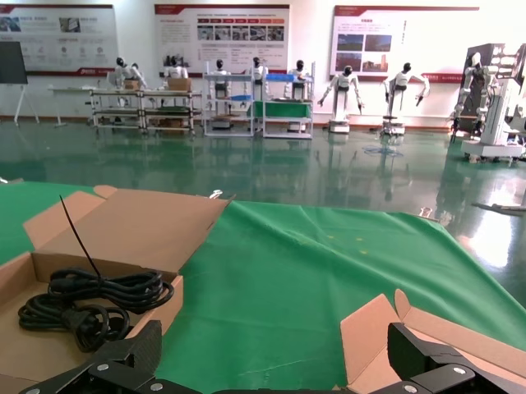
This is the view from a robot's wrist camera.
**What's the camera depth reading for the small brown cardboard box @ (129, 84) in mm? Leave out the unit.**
4936

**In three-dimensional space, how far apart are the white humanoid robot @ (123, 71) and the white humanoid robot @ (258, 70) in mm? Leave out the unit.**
2200

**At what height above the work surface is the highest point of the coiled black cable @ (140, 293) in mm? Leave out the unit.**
68

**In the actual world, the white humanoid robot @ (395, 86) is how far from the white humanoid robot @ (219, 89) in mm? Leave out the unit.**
2581

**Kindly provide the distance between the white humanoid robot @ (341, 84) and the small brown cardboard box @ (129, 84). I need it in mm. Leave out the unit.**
3218

